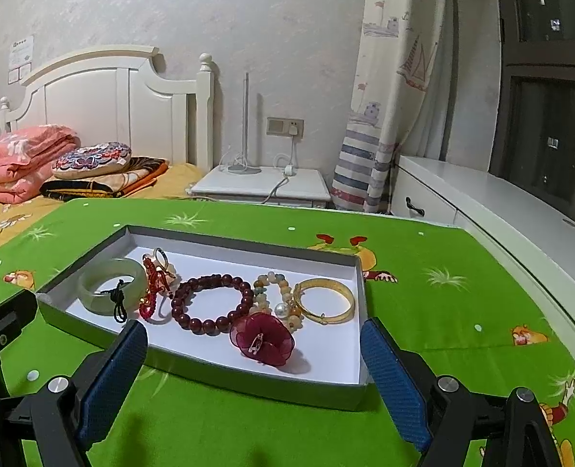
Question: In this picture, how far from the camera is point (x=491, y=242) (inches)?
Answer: 17

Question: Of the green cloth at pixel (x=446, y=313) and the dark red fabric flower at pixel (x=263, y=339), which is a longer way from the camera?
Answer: green cloth

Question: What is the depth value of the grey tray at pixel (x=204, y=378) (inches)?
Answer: 7

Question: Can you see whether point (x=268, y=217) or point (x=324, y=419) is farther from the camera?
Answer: point (x=268, y=217)

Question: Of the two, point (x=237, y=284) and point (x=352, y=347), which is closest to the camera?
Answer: point (x=352, y=347)

